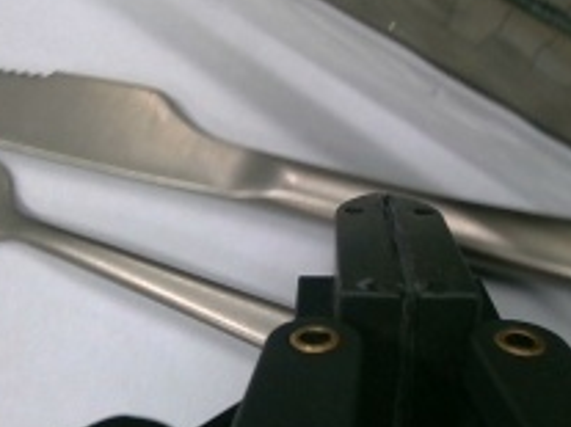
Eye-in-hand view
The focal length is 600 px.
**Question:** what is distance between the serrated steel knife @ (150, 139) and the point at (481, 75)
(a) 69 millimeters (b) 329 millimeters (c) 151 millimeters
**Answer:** a

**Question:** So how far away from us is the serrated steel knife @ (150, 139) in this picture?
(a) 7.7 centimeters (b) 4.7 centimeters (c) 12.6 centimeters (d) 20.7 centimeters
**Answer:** c

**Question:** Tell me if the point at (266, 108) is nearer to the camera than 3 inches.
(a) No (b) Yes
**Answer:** a

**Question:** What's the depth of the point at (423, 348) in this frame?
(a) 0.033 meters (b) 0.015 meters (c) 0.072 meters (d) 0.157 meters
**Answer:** c

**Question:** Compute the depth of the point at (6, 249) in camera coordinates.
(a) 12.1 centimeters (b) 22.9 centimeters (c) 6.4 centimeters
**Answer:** a

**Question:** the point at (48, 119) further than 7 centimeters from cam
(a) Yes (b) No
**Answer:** a

